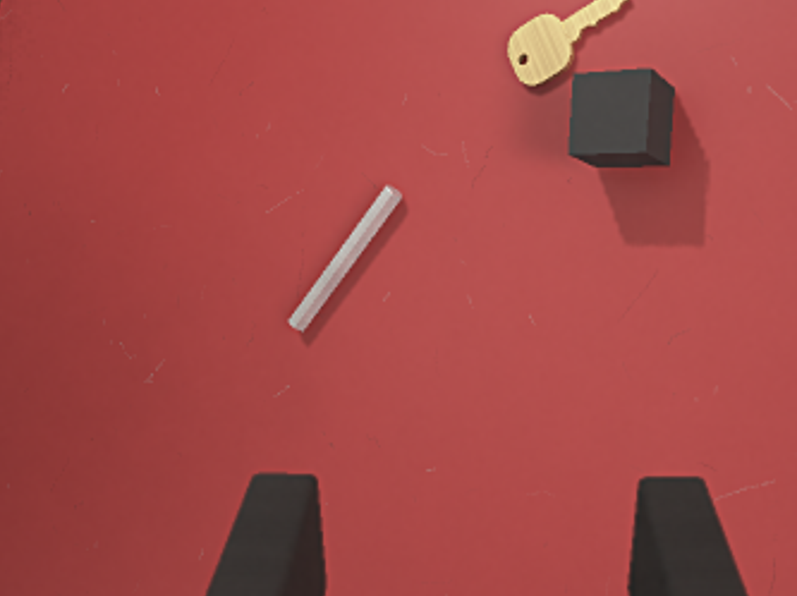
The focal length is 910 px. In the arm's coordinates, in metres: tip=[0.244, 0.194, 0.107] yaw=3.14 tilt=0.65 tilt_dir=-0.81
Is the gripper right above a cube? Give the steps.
Cube: pixel (621, 118)
Where the gripper would land, going straight down: (742, 428)
Offset right in the image ≈ -0.033 m
Offset up in the image ≈ 0.100 m
Image right, in the arm's axes = (cos(yaw), sin(yaw)) = (cos(3.14), sin(3.14)) = (-1.000, 0.002)
Image up, in the arm's axes = (-sin(yaw), cos(yaw)) = (-0.002, -1.000)
Move = offset right · image right + offset up · image up = -0.033 · (-1.000, 0.002) + 0.100 · (-0.002, -1.000) = (0.033, -0.100) m
Goal = tip + move = (0.244, 0.194) + (0.033, -0.100) = (0.277, 0.094) m
Length of the move = √(0.033² + (-0.100)²) = 0.105 m
Lined up (within 0.02 m)? 0.105 ≥ 0.02, so no
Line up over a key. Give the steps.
Key: pixel (556, 39)
Where the gripper would land, going straight down: (742, 428)
Offset right in the image ≈ -0.065 m
Offset up in the image ≈ 0.137 m
Image right, in the arm's axes = (cos(yaw), sin(yaw)) = (cos(3.14), sin(3.14)) = (-1.000, 0.002)
Image up, in the arm's axes = (-sin(yaw), cos(yaw)) = (-0.002, -1.000)
Move = offset right · image right + offset up · image up = -0.065 · (-1.000, 0.002) + 0.137 · (-0.002, -1.000) = (0.065, -0.137) m
Goal = tip + move = (0.244, 0.194) + (0.065, -0.137) = (0.309, 0.057) m
Length of the move = √(0.065² + (-0.137)²) = 0.152 m
Lined up before the move (within 0.02 m)? 0.152 ≥ 0.02, so no
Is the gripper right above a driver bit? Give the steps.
Driver bit: pixel (345, 257)
Where the gripper would land, going straight down: (742, 428)
Offset right in the image ≈ -0.155 m
Offset up in the image ≈ 0.062 m
Image right, in the arm's axes = (cos(yaw), sin(yaw)) = (cos(3.14), sin(3.14)) = (-1.000, 0.002)
Image up, in the arm's axes = (-sin(yaw), cos(yaw)) = (-0.002, -1.000)
Move = offset right · image right + offset up · image up = -0.155 · (-1.000, 0.002) + 0.062 · (-0.002, -1.000) = (0.155, -0.062) m
Goal = tip + move = (0.244, 0.194) + (0.155, -0.062) = (0.399, 0.132) m
Length of the move = √(0.155² + (-0.062)²) = 0.167 m
Lined up (within 0.02 m)? 0.167 ≥ 0.02, so no
